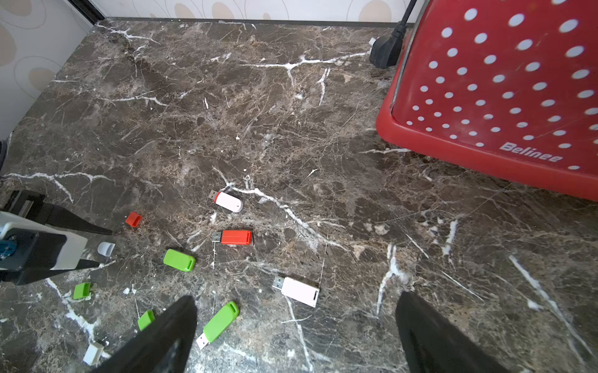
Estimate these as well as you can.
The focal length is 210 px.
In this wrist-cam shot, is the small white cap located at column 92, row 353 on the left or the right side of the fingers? Left.
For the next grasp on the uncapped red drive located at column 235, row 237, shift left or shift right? Left.
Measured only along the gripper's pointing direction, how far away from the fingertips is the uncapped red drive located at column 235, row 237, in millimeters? 151 mm.
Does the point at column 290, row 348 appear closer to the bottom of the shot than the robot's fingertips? Yes.
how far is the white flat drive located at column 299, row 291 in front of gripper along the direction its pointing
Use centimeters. 9.8 cm.
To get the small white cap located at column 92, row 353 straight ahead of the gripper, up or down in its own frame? Down.
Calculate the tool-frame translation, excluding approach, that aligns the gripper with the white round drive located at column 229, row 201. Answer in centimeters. 9.8 cm to the left, 6.0 cm down.
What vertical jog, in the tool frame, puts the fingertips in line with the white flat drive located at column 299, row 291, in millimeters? 116 mm down.
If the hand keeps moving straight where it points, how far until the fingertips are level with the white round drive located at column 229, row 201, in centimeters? 18.8 cm.
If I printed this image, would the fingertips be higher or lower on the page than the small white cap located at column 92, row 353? Higher.
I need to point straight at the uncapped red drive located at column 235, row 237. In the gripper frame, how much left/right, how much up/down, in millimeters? 83 mm to the left, 89 mm down.
